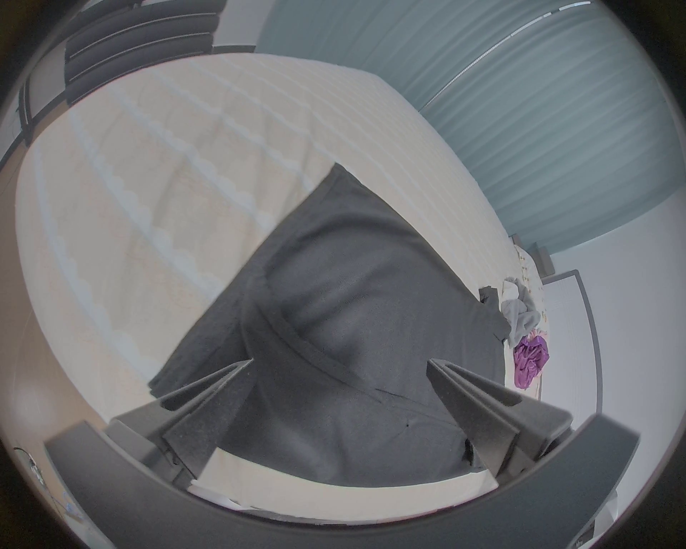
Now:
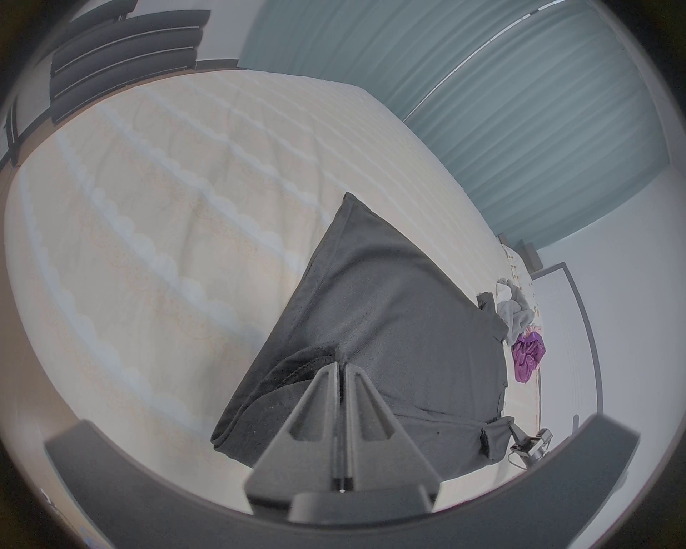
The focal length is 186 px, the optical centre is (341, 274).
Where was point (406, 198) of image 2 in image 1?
[406, 179]
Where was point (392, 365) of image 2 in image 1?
[363, 343]
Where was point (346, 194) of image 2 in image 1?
[335, 165]
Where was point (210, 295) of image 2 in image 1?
[177, 244]
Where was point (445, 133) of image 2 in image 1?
[461, 126]
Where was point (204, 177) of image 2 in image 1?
[192, 143]
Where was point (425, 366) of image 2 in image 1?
[406, 351]
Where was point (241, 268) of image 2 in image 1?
[210, 223]
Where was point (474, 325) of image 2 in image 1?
[472, 319]
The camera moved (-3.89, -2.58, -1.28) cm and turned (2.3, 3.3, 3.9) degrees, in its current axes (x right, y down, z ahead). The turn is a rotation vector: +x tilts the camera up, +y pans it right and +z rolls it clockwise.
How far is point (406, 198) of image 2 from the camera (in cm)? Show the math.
Match in image 1: (406, 179)
Lens distortion: too large to triangulate
Estimated depth ~ 37.1 cm
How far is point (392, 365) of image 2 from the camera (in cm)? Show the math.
Match in image 1: (363, 343)
Lens distortion: too large to triangulate
Estimated depth ~ 18.5 cm
